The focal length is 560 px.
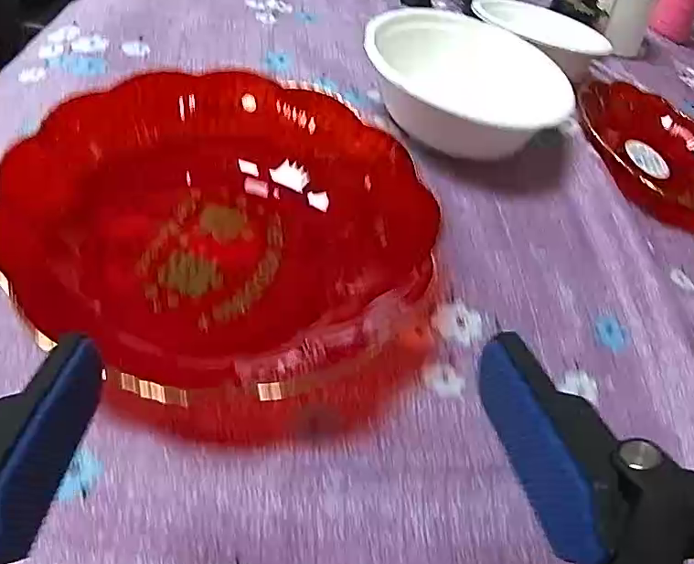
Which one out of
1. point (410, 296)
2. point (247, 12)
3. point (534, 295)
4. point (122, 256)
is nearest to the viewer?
point (410, 296)

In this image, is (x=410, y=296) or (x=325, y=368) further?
(x=410, y=296)

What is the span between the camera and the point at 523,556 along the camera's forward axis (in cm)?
20.7

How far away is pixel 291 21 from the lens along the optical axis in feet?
1.49

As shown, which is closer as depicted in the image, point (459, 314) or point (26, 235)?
point (26, 235)

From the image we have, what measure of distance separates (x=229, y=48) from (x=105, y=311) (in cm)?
25.6

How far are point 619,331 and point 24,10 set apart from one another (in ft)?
4.36

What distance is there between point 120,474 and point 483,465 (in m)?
0.15

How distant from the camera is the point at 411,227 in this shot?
0.870ft

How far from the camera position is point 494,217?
340mm

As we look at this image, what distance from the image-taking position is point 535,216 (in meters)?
0.35

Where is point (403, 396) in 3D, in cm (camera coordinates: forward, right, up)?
(24.9, 2.6, -5.2)

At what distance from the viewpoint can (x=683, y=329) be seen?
31.0 cm

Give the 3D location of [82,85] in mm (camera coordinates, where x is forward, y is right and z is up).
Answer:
(328, -176, 127)

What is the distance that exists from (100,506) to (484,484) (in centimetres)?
15.4

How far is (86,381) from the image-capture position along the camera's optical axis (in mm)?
102

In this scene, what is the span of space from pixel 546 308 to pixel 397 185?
0.11 m

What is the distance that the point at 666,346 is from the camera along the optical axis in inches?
11.67

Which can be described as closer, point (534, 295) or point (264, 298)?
point (264, 298)

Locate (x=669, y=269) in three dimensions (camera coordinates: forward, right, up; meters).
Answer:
(0.345, 0.224, 0.000)

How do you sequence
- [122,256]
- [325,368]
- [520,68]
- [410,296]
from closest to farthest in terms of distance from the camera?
[325,368]
[410,296]
[122,256]
[520,68]

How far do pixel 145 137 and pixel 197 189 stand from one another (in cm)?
4.1

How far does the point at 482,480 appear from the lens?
0.23 meters
